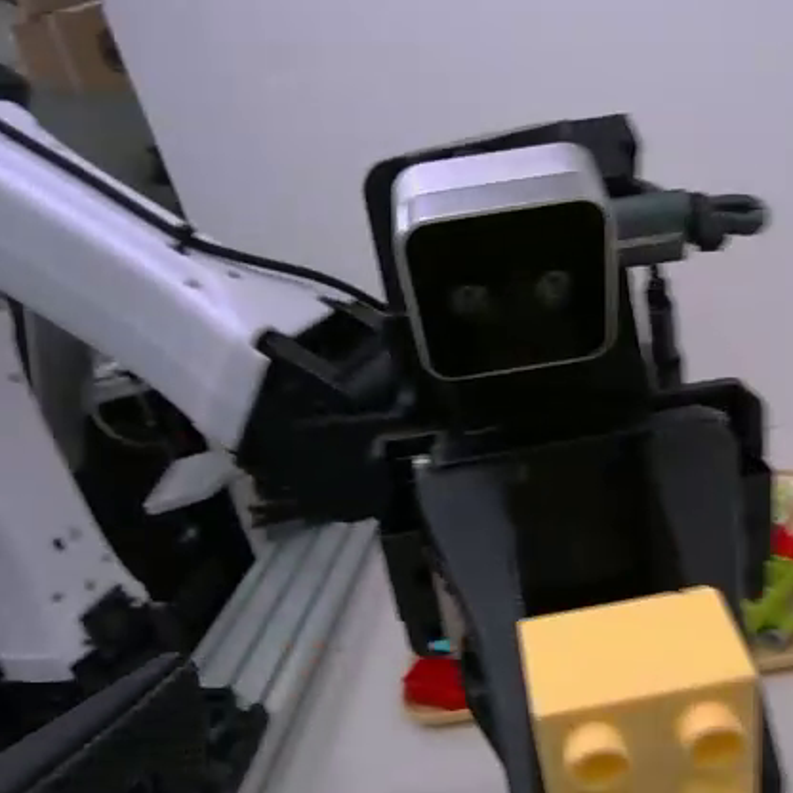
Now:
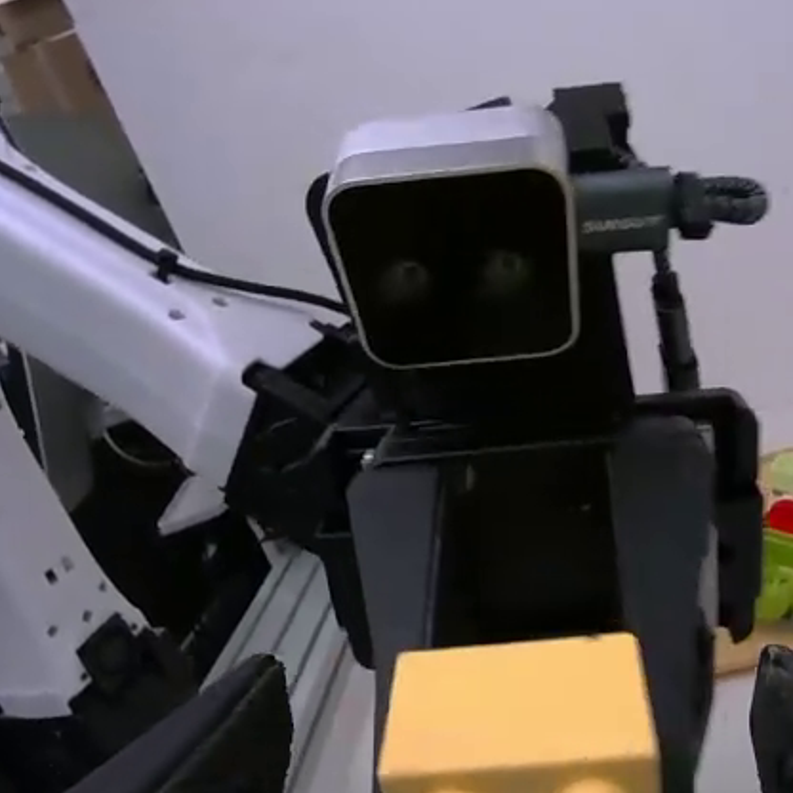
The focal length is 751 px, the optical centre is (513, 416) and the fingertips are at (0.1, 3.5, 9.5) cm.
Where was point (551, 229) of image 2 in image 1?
[592, 250]
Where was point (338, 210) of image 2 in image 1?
[415, 245]
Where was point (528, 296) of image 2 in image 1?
[568, 309]
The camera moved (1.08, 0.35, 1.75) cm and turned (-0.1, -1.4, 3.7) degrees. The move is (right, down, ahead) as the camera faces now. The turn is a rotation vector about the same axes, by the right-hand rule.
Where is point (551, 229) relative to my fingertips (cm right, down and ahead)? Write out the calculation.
In image 1: (592, 250)
Lens distortion: small
Without the rotation = (592, 250) rotated by (0.1, 1.4, -3.7) degrees = (600, 243)
Disparity in x = 600 − 551 = 49 px
Pixels from centre = 600 − 513 = 87 px
Depth = (focal length × move right − pixels from centre × move ahead) / disparity = (751 × 1.08 − 87 × 1.75) / 49 = (811.08 − 152.25) / 49 = 658.83 / 49 = 13.4 cm
Right of the camera = (x − centre x) × depth / focal length = (551 − 513) × 13.4 / 751 = 0.7 cm
Down from the camera = (y − centre y) × depth / focal length = (229 − 416) × 13.4 / 751 = -3.3 cm
From the fingertips = (right, down, depth) − fingertips = (0.7, -3.3, 13.4) − (0.1, 3.5, 9.5) = (0.6, -6.8, 3.9) cm
Is that point where the fingertips would close? no
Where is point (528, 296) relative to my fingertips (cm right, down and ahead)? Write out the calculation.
In image 1: (568, 309)
Lens distortion: small
Without the rotation = (568, 309) rotated by (0.1, 1.4, -3.7) degrees = (579, 304)
Disparity in x = 579 − 528 = 51 px
Pixels from centre = 579 − 513 = 66 px
Depth = (focal length × move right − pixels from centre × move ahead) / disparity = (751 × 1.08 − 66 × 1.75) / 51 = (811.08 − 115.5) / 51 = 695.58 / 51 = 13.6 cm
Right of the camera = (x − centre x) × depth / focal length = (528 − 513) × 13.6 / 751 = 0.3 cm
Down from the camera = (y − centre y) × depth / focal length = (296 − 416) × 13.6 / 751 = -2.2 cm
From the fingertips = (right, down, depth) − fingertips = (0.3, -2.2, 13.6) − (0.1, 3.5, 9.5) = (0.2, -5.7, 4.1) cm
Is that point where the fingertips would close? no
